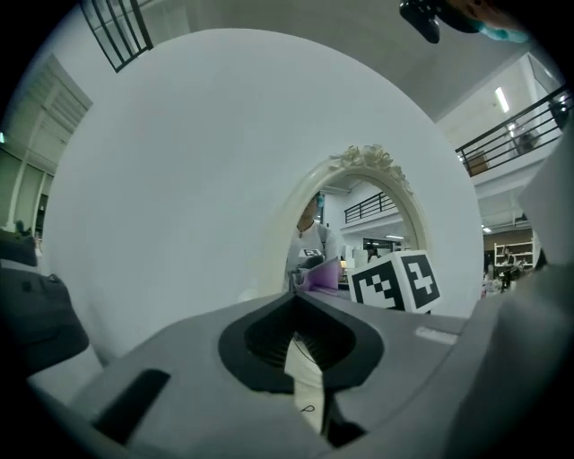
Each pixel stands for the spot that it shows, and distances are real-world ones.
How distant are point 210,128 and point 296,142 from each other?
9.28 inches

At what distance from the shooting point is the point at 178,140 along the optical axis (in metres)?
0.266

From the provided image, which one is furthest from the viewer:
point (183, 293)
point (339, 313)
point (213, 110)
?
point (213, 110)

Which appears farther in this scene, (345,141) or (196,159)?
(345,141)

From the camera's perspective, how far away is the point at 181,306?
0.726ft

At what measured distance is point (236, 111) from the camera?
304 mm

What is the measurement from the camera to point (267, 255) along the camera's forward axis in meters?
0.257

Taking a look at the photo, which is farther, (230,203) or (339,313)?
(230,203)

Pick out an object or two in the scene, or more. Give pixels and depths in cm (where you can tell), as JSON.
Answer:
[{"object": "cloth", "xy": [320, 274], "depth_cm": 23.9}, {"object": "mirror", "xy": [381, 224]}]

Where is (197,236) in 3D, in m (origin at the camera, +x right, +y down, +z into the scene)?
(-0.192, 0.018, 0.250)

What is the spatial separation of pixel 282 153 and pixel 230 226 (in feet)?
0.677

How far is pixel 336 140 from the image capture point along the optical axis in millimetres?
331

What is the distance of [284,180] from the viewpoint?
0.947 ft

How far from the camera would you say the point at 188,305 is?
225 mm

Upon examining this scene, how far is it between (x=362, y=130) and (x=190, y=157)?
515mm

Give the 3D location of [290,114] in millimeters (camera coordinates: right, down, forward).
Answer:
(-1, -329, 326)

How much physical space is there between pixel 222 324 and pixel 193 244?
24.9cm

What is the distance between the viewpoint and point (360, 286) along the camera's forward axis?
131mm
